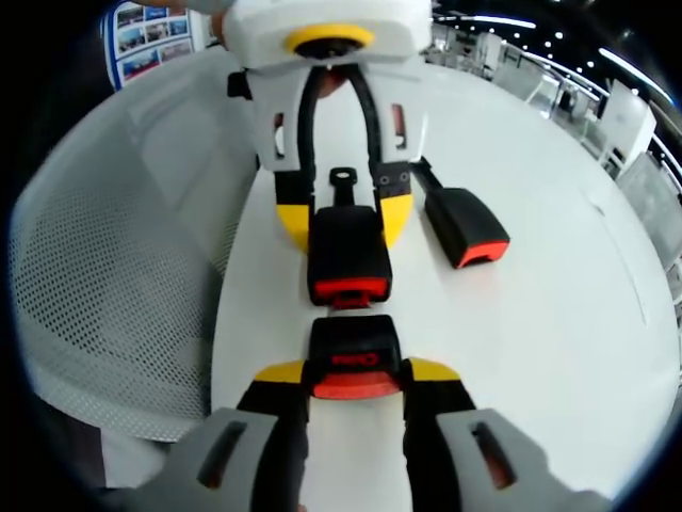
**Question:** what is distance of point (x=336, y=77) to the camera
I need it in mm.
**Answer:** 100 mm

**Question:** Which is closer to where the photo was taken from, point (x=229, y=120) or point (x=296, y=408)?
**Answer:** point (x=296, y=408)

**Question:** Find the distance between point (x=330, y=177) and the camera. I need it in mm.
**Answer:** 219 mm

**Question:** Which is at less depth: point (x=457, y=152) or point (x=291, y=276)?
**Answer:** point (x=291, y=276)

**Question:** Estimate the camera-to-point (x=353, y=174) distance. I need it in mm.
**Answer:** 221 mm

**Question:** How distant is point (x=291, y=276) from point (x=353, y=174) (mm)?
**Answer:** 126 mm

